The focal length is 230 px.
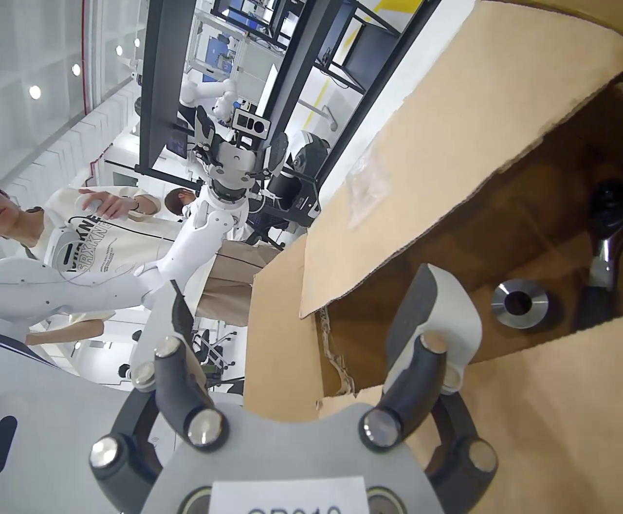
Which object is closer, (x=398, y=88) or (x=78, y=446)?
(x=78, y=446)

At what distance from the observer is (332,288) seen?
0.623ft

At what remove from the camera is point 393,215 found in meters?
0.152

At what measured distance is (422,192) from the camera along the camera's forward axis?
0.134 m

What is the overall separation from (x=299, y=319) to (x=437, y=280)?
0.568 feet

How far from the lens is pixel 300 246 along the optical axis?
0.944ft

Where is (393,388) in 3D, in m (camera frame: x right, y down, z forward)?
(0.025, 0.036, 0.067)

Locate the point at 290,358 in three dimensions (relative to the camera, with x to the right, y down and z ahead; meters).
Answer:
(-0.014, 0.093, 0.227)

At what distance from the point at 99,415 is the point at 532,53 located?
618 millimetres

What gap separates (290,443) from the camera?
56 millimetres

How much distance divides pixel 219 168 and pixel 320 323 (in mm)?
282

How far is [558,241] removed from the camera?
0.196 m

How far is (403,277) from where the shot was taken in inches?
9.16

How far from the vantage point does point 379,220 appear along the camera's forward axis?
0.163 meters

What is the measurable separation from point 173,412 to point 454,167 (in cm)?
15.4

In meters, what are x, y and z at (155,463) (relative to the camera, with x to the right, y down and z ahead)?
(-0.042, 0.057, 0.065)

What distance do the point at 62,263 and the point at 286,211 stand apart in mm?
1110

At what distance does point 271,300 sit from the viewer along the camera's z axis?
28.9 cm

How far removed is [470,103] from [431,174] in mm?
41

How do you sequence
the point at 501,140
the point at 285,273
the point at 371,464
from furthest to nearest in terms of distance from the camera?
1. the point at 285,273
2. the point at 501,140
3. the point at 371,464

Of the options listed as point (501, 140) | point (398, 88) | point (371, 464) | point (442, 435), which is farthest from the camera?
point (398, 88)

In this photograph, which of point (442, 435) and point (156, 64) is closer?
point (442, 435)
